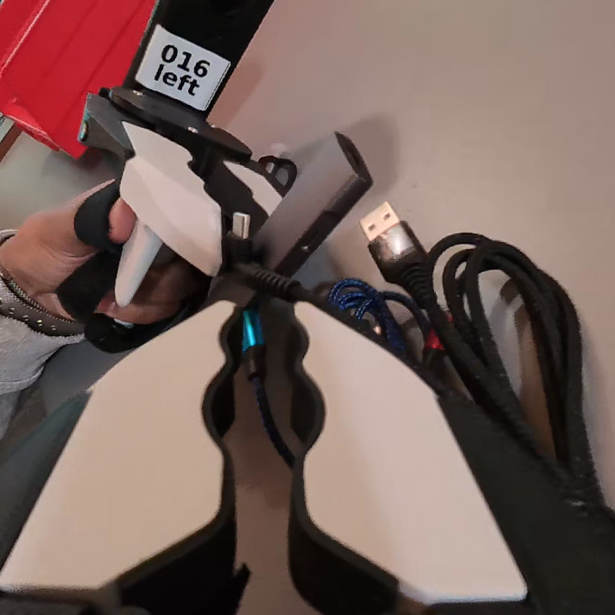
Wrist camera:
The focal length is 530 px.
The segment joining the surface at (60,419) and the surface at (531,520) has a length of 0.07 m.
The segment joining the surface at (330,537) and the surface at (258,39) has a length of 0.38 m.
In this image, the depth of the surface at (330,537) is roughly 0.07 m.
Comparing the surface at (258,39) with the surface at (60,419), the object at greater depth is the surface at (258,39).
